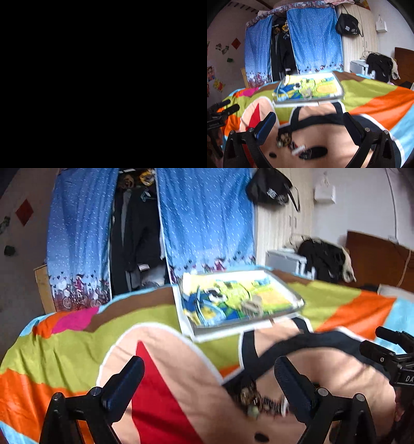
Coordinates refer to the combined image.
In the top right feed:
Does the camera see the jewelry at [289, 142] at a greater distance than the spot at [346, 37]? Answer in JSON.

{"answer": false}

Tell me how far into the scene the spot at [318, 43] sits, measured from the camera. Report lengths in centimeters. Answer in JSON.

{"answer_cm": 91.2}

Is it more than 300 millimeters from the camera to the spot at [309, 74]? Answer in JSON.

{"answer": true}

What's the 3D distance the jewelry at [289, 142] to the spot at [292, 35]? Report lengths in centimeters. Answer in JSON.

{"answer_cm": 112.7}

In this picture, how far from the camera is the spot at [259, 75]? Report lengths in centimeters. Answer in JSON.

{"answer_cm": 114.5}

